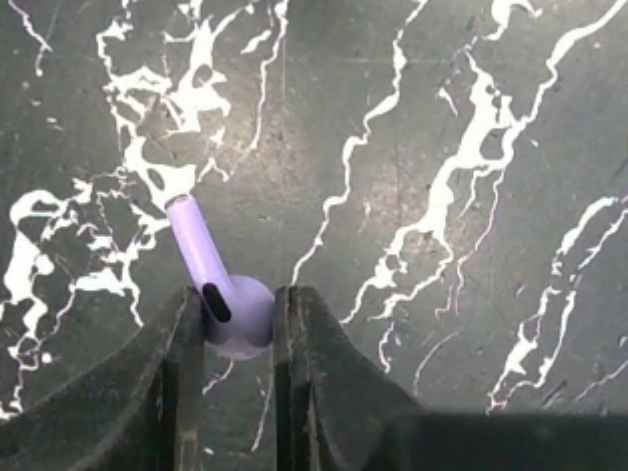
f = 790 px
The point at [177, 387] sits 9.6 centimetres from the camera.
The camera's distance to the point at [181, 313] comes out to 12.2 centimetres.
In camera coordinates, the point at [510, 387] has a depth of 32.7 centimetres.
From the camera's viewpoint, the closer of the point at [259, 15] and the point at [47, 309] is the point at [259, 15].
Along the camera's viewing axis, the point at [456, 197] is 29.3 centimetres out.
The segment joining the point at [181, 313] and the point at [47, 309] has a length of 21.3 centimetres.
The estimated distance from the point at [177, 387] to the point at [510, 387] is 25.5 centimetres.
